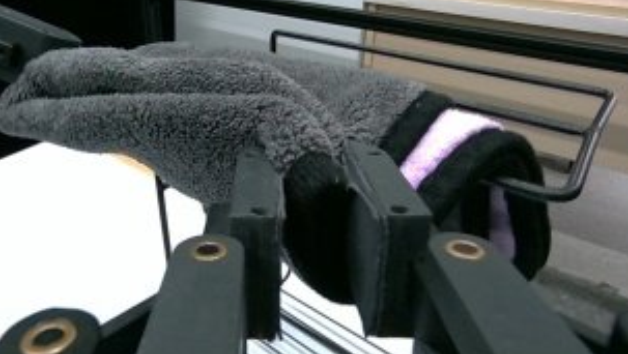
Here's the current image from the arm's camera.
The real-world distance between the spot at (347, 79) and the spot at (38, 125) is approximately 9.9 cm.
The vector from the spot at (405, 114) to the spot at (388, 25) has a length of 102.7 cm.
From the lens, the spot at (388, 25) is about 108.3 cm away.
